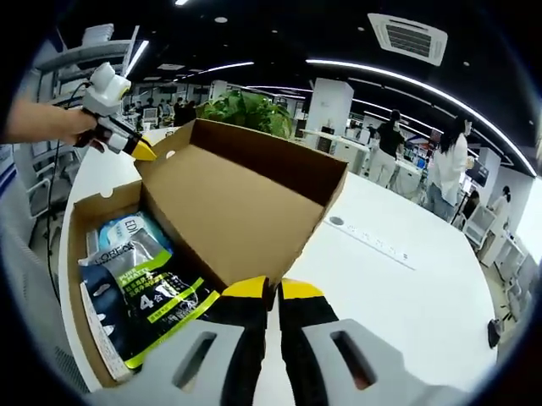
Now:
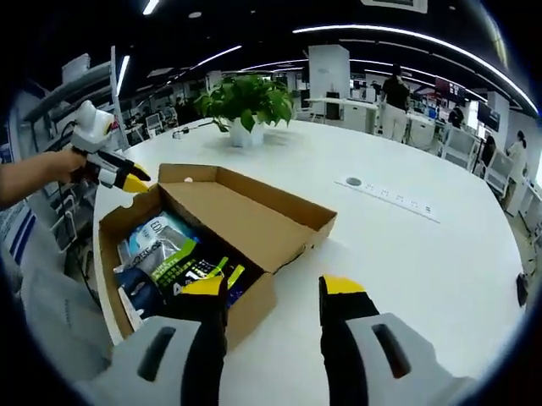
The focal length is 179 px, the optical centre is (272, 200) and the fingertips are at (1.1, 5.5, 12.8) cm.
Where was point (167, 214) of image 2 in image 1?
[144, 215]
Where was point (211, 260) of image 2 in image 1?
[184, 279]
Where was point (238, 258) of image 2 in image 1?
[214, 283]
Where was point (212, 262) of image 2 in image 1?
[186, 281]
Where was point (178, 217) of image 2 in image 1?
[155, 222]
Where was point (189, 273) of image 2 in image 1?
[160, 288]
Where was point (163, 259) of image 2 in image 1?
[133, 265]
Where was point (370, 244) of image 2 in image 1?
[344, 284]
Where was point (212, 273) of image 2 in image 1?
[185, 293]
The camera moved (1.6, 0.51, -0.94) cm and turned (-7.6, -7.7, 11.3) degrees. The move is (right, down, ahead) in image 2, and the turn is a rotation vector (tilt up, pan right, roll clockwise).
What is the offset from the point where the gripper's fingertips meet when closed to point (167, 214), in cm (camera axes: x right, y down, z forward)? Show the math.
In image 1: (144, 215)
Lens distortion: too large to triangulate
Depth by eye ~ 29.4 cm
Right of the camera ~ -19.7 cm
Down from the camera ~ 2.7 cm
From the fingertips = (right, down, depth) - fingertips = (-19.7, 2.7, 29.4) - (1.1, 5.5, 12.8) = (-20.8, -2.8, 16.6) cm
Between the fingers? no
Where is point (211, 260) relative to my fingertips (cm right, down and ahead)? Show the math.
In image 1: (184, 279)
Lens distortion: too large to triangulate
Depth by eye ~ 18.2 cm
Right of the camera ~ -6.7 cm
Down from the camera ~ 6.8 cm
From the fingertips = (right, down, depth) - fingertips = (-6.7, 6.8, 18.2) - (1.1, 5.5, 12.8) = (-7.8, 1.3, 5.4) cm
Between the fingers? no
